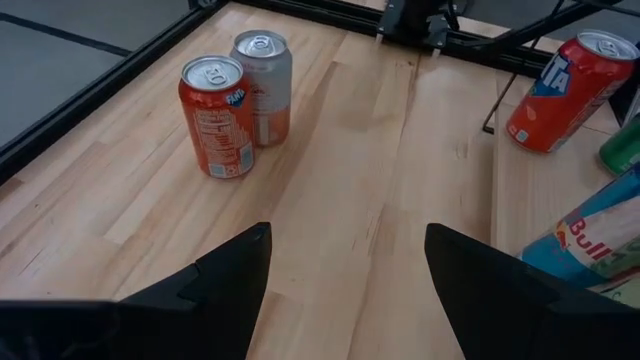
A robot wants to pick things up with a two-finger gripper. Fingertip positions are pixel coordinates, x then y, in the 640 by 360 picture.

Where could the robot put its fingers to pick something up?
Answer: [[170, 106], [261, 97]]

